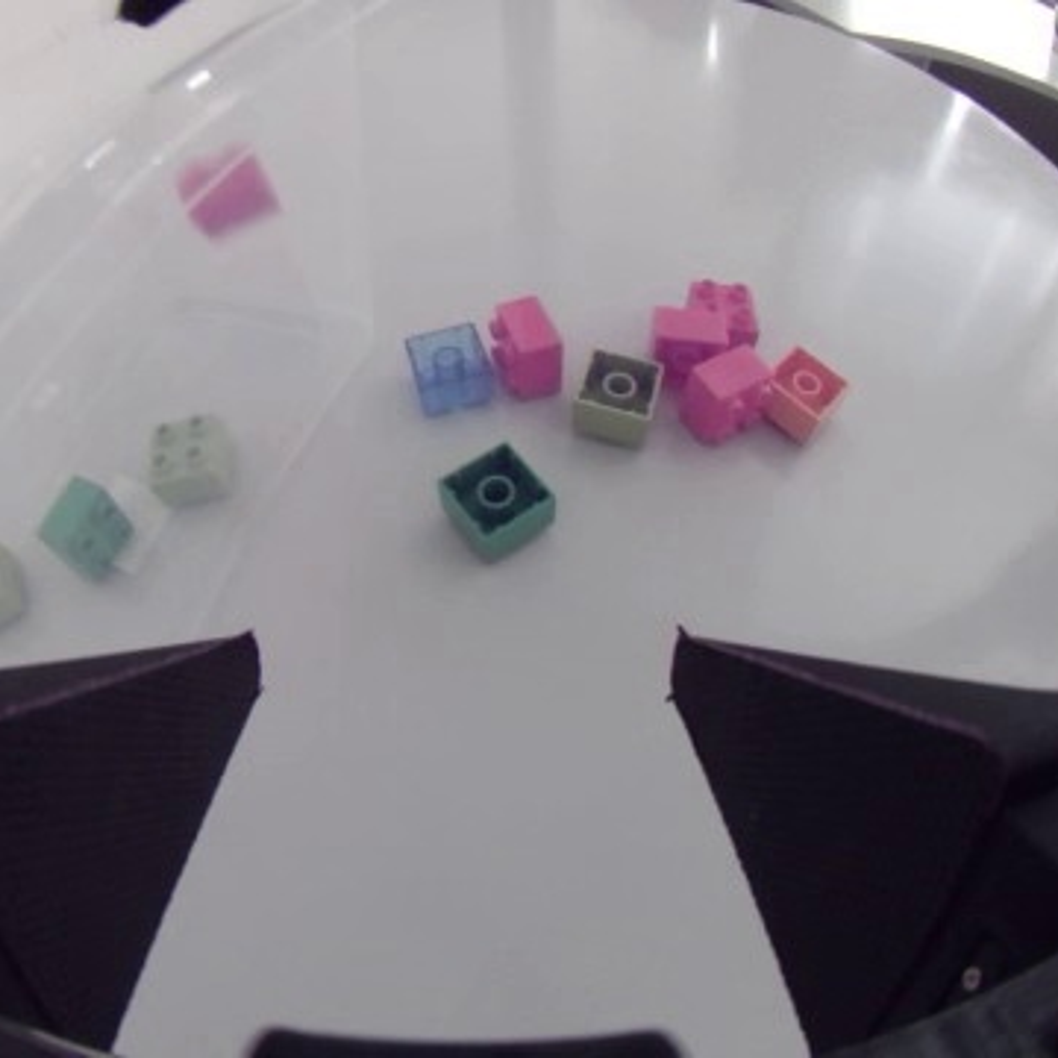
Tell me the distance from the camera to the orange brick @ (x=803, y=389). around 267 mm
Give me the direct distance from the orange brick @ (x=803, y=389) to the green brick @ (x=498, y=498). around 147 mm
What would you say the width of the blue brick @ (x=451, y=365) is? around 33 mm
